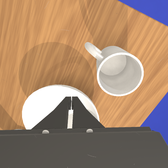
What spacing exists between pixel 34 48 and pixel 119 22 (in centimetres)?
19.6

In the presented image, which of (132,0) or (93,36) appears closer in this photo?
(93,36)

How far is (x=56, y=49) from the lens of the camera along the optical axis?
0.29 metres

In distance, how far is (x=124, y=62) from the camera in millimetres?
284

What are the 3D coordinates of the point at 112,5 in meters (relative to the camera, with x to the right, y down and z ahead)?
(0.056, -0.156, 0.249)

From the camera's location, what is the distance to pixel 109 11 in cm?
25.4

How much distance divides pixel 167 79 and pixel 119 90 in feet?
0.51

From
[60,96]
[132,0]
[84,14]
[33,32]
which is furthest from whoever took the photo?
[132,0]

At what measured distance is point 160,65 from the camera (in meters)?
0.28

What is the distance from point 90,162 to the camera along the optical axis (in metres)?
0.08

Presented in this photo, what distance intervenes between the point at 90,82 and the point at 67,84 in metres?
0.06

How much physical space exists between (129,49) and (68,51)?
0.14 m

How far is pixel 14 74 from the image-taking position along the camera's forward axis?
1.059ft

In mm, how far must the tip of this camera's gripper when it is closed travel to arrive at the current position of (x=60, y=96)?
188

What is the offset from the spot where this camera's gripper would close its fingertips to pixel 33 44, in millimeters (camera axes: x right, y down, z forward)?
(-101, -108, 141)

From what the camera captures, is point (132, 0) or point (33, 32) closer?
point (33, 32)

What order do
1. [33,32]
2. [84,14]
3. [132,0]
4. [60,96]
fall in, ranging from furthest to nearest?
[132,0]
[60,96]
[33,32]
[84,14]

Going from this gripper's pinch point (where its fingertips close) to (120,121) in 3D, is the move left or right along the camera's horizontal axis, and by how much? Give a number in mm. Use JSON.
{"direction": "right", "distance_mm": 116}

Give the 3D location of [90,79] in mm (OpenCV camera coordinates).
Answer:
(17, -12, 310)

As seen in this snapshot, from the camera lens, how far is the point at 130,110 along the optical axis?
1.095 ft

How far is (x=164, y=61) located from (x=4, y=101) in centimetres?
42.1

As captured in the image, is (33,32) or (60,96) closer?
(33,32)

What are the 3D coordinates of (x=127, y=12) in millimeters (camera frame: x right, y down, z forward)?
(86, -141, 252)

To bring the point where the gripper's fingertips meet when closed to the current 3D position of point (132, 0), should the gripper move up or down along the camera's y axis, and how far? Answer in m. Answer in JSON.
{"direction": "up", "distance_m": 0.608}

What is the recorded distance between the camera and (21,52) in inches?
11.81

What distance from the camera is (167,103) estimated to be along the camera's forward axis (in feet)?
3.82

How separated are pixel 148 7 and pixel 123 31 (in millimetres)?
858
